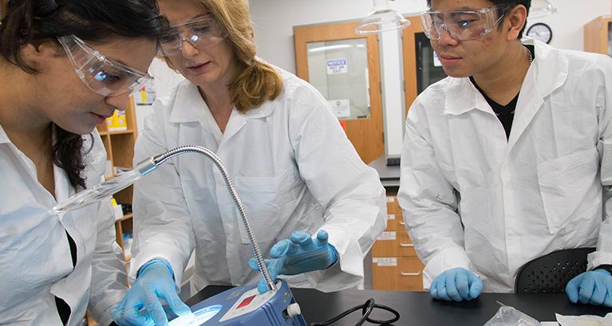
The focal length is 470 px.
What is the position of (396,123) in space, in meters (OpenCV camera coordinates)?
(1.08, -0.48, 5.76)

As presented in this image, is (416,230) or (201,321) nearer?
(201,321)

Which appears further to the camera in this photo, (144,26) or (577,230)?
(577,230)

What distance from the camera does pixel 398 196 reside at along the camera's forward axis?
1.58m

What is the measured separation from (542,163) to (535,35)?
4.61m

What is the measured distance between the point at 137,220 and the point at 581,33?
5.56m

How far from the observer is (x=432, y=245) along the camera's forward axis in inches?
56.9

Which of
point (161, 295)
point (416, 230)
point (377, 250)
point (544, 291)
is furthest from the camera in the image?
point (377, 250)

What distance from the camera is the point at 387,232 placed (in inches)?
120

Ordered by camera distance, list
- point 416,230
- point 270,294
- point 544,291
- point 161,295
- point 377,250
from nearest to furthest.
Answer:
1. point 270,294
2. point 161,295
3. point 544,291
4. point 416,230
5. point 377,250

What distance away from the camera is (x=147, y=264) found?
119 centimetres

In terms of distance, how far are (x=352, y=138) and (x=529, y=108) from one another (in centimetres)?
442

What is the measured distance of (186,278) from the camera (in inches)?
149

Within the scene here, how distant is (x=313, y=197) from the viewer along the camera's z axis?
57.6 inches

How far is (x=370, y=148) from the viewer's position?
583cm

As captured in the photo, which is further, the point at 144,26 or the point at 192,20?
the point at 192,20

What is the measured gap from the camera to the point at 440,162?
1.51m

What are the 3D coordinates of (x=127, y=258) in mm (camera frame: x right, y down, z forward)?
(-1286, 688, 3305)

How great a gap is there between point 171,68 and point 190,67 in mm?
165

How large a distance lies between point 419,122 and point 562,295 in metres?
0.66

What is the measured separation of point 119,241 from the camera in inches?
134

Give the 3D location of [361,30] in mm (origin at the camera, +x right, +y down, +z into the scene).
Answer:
(313, -751, 2672)

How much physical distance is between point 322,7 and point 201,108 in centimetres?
476
